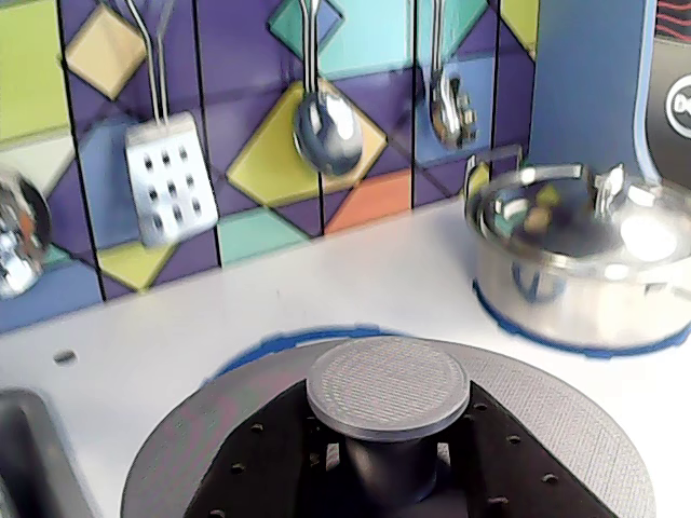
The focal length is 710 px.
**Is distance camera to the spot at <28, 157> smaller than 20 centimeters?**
nope

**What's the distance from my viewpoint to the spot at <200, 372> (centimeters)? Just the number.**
27.8

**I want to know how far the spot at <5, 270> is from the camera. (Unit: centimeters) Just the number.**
25.8

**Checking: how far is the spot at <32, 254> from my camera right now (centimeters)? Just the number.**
26.3

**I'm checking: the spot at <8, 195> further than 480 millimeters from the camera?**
nope

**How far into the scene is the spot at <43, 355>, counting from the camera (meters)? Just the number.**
0.280

